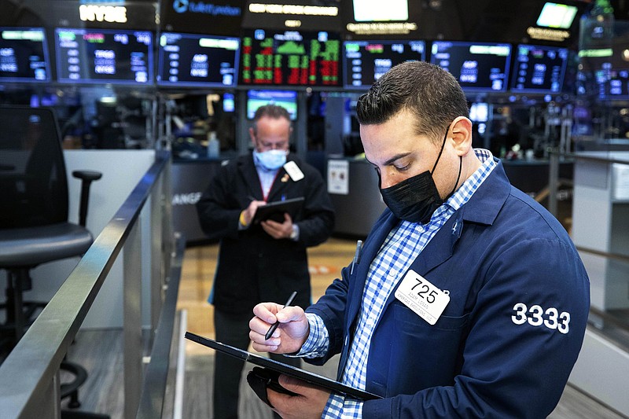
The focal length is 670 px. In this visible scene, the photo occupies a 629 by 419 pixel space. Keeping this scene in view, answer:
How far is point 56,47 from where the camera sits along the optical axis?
14.5 ft

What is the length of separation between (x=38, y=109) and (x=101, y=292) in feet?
4.48

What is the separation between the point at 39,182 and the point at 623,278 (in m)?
3.47

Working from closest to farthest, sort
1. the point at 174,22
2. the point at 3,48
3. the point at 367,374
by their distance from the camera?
the point at 367,374 → the point at 3,48 → the point at 174,22

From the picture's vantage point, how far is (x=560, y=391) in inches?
46.8

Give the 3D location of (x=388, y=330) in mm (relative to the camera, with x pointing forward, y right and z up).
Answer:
(1334, 148, -241)

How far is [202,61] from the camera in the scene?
21.6 ft

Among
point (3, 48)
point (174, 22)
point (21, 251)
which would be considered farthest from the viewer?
point (174, 22)

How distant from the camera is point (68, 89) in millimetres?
4828

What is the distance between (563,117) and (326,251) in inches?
135

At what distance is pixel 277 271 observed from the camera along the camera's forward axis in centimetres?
312

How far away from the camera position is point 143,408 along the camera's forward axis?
1823 millimetres

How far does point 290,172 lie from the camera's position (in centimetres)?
314

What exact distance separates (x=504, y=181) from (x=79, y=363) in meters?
3.25

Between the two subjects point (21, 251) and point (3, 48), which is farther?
point (3, 48)

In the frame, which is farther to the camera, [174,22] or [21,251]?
[174,22]

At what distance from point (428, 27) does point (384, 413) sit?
20.7 ft

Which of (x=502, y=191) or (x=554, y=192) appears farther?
(x=554, y=192)

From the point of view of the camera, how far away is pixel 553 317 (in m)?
1.14

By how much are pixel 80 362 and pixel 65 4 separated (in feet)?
7.50

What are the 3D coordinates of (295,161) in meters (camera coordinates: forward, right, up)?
(3.21, -0.09, 0.23)

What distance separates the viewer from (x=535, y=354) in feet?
3.68

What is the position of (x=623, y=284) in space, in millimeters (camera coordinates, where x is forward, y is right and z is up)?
(4176, 1920, -470)
